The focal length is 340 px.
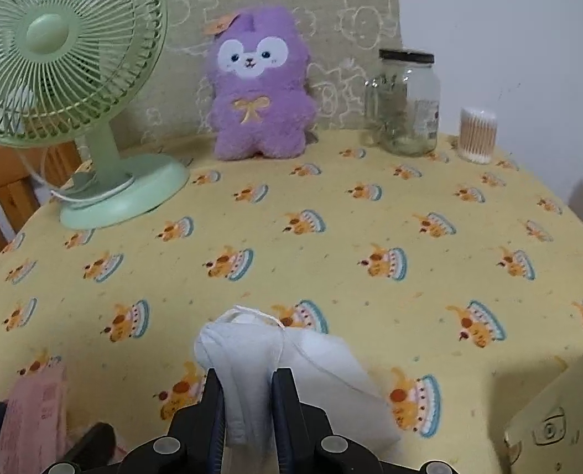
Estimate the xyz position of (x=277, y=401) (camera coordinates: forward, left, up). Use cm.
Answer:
(9.4, 0.3, -4.9)

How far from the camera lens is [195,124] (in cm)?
51.4

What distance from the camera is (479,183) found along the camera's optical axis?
362 mm

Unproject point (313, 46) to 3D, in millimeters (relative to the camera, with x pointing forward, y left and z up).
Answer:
(451, -40, 285)

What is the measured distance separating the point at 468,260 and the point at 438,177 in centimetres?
15.8

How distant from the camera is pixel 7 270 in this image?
0.275 m

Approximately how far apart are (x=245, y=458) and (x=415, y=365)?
113 mm

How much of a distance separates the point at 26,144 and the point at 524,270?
44.0cm

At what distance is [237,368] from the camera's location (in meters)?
0.113

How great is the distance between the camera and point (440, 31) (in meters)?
0.426

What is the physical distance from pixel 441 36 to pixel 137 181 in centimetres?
49.0

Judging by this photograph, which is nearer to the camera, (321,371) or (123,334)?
(321,371)

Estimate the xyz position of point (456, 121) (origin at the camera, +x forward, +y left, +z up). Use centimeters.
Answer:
(50.4, -27.7, 20.1)

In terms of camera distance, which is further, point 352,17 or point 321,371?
point 352,17

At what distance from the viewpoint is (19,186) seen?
0.510m

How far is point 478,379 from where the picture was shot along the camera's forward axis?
0.519ft

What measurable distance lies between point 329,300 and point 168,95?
0.432 metres

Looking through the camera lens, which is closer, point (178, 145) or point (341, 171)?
point (341, 171)

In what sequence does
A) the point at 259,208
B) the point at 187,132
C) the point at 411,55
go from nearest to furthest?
1. the point at 259,208
2. the point at 411,55
3. the point at 187,132

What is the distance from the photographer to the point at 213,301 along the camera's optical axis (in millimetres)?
220

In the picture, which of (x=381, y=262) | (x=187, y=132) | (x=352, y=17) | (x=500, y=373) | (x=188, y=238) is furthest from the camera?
(x=187, y=132)

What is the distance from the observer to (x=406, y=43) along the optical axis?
0.443 metres

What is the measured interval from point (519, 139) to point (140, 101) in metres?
0.657
